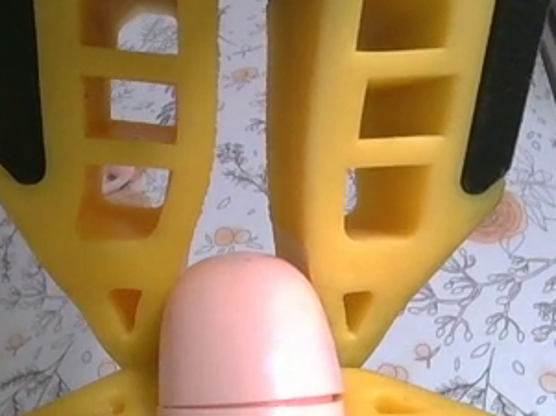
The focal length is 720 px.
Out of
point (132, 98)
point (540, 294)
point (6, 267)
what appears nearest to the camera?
point (540, 294)

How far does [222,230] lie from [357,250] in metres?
0.31

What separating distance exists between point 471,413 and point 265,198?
33.6cm

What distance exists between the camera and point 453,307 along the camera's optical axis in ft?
1.16

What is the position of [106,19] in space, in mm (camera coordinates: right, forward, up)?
(-21, 86, 23)

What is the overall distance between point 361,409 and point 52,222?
4.1cm

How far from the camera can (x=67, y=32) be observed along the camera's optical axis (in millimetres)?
76

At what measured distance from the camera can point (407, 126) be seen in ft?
0.30

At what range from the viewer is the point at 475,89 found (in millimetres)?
85

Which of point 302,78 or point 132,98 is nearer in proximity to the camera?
point 302,78

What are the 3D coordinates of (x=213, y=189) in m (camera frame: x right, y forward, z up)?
(-0.038, 0.421, 0.011)

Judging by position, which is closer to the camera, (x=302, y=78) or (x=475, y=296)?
(x=302, y=78)

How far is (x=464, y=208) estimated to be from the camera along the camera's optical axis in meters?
0.09

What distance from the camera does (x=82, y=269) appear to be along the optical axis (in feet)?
0.29

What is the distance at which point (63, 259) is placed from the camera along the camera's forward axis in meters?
0.09

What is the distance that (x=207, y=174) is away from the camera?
8.6cm

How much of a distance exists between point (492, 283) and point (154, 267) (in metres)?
0.30
